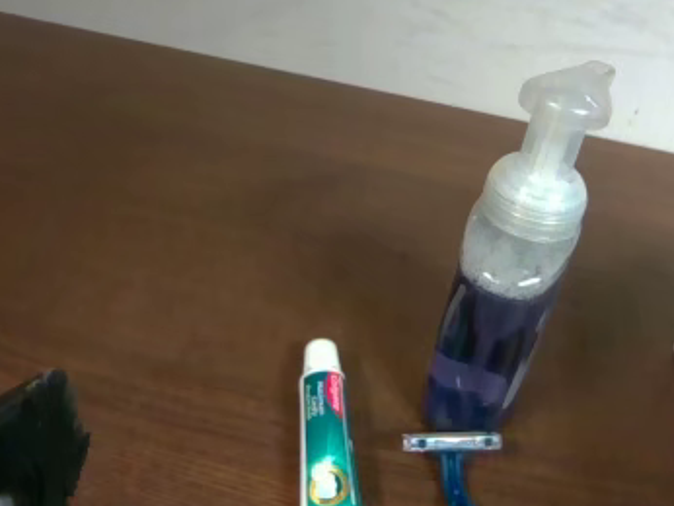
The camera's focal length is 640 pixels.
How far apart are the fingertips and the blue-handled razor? 212 millimeters
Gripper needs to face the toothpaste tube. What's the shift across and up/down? 21 millimeters to the left and 147 millimeters down
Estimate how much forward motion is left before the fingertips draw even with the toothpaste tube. 95 millimeters
